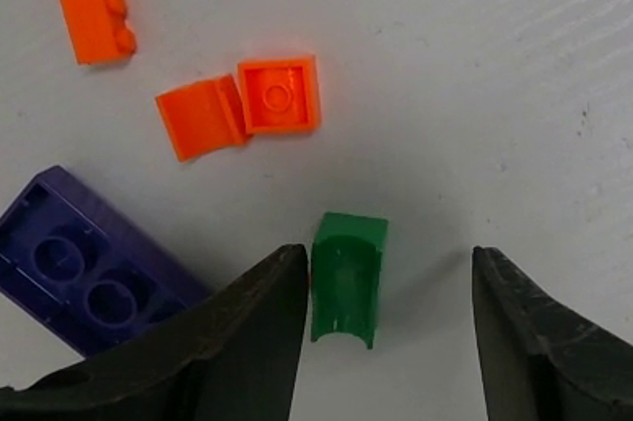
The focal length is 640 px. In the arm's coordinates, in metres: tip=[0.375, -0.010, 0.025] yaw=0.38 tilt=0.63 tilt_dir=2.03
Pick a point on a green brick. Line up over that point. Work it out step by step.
Green brick: pixel (349, 277)
Spot straight below the gripper: (384, 258)
Offset right in the picture ~ -0.009 m
Offset up in the picture ~ -0.005 m
Picture right, in the arm's axes = (cos(yaw), sin(yaw)) = (cos(0.38), sin(0.38)) = (0.929, 0.371)
Picture up, in the arm's axes = (-sin(yaw), cos(yaw)) = (-0.371, 0.929)
Move = offset right * picture right + offset up * picture up = -0.009 * (0.929, 0.371) + (-0.005) * (-0.371, 0.929) = (-0.007, -0.008) m
New position = tip + move = (0.375, -0.010) + (-0.007, -0.008) = (0.368, -0.018) m
Length of the move = sqrt((-0.007)**2 + (-0.008)**2) = 0.011 m
Lined up already (within 0.02 m)? 0.011 < 0.02, so yes
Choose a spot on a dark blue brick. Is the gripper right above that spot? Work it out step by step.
Dark blue brick: pixel (77, 277)
Spot straight below the gripper: (384, 258)
Offset right in the picture ~ -0.073 m
Offset up in the picture ~ -0.004 m
Picture right, in the arm's axes = (cos(yaw), sin(yaw)) = (cos(0.38), sin(0.38)) = (0.929, 0.371)
Picture up, in the arm's axes = (-sin(yaw), cos(yaw)) = (-0.371, 0.929)
Move = offset right * picture right + offset up * picture up = -0.073 * (0.929, 0.371) + (-0.004) * (-0.371, 0.929) = (-0.066, -0.031) m
New position = tip + move = (0.375, -0.010) + (-0.066, -0.031) = (0.309, -0.041) m
Length of the move = sqrt((-0.066)**2 + (-0.031)**2) = 0.073 m
Lined up (within 0.02 m)? 0.073 >= 0.02, so no
